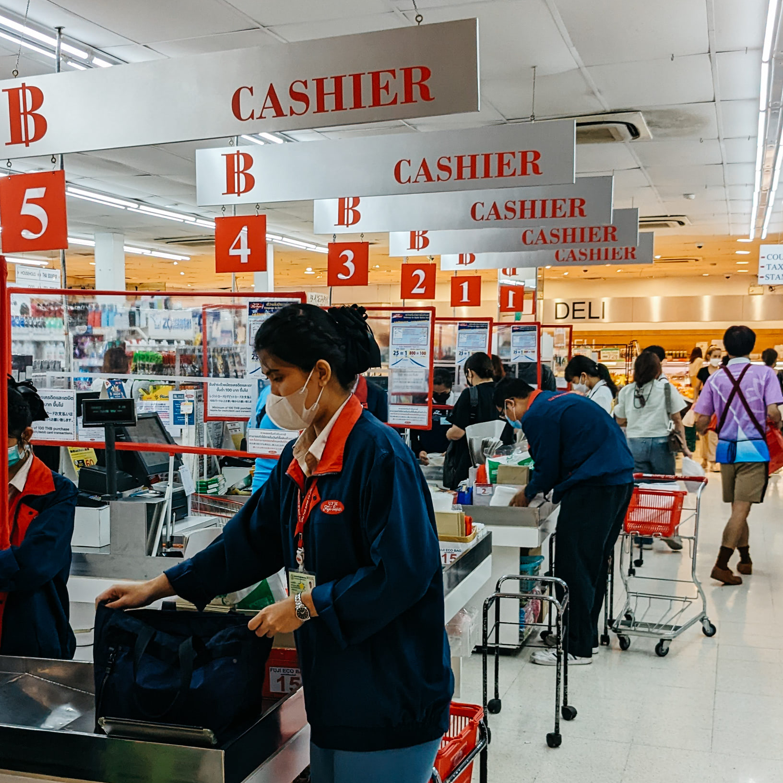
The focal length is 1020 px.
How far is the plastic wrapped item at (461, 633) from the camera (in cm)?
429.3
